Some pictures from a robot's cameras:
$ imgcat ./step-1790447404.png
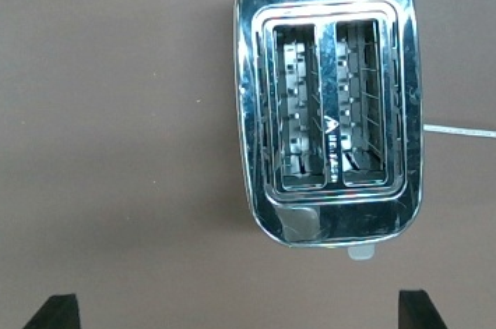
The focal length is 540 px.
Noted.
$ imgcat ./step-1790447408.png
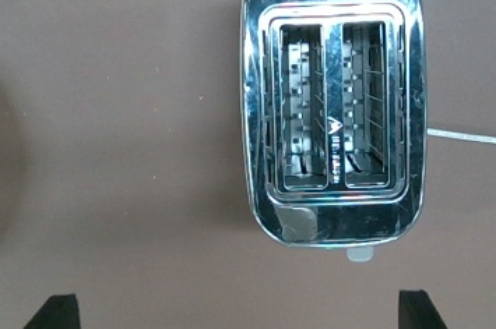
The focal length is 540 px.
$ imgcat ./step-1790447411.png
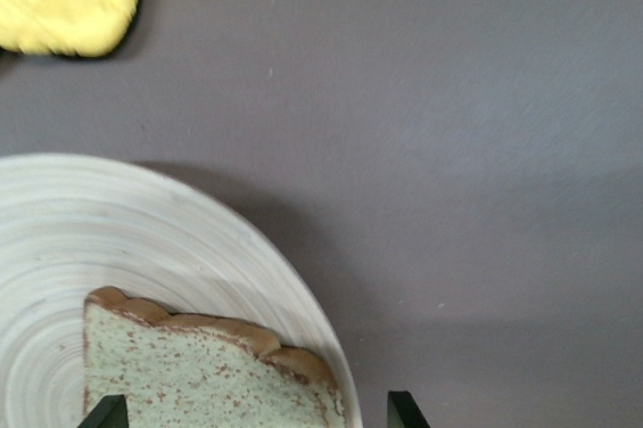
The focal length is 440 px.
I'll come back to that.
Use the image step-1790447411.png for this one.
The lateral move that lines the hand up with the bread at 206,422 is 3 cm to the left.
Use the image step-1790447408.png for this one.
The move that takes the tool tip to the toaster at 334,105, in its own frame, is 6 cm to the right, 3 cm up and 30 cm forward.
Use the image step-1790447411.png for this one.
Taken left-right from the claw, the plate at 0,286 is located 14 cm to the left.
